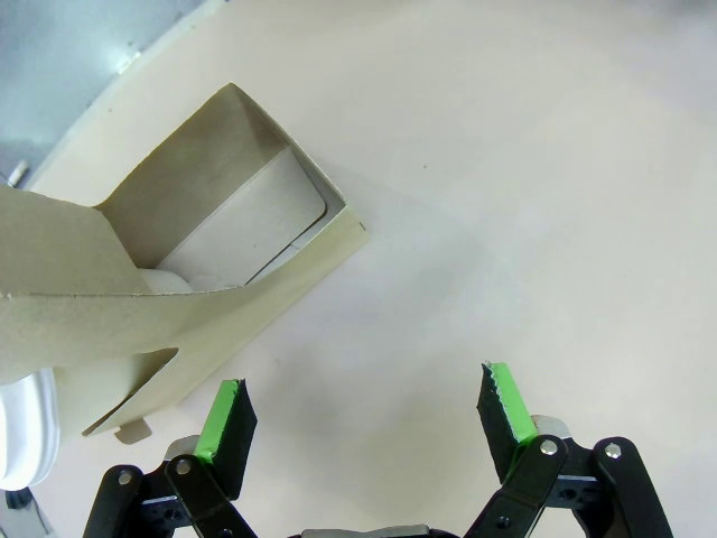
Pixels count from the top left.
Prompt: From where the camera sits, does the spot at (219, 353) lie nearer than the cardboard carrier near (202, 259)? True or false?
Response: true

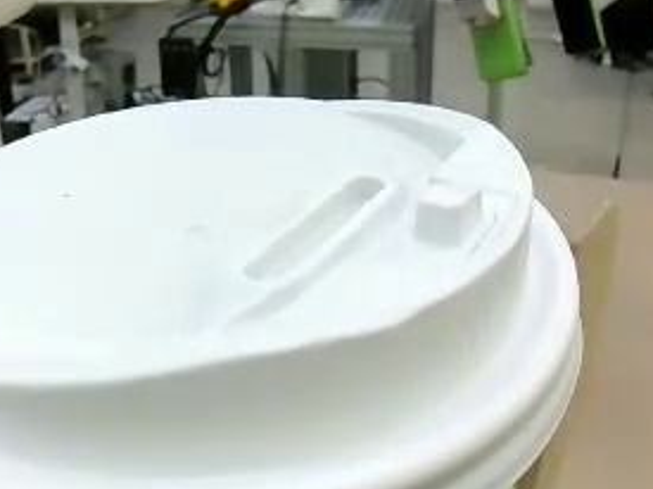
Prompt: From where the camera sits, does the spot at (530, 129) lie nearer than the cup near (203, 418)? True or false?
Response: false

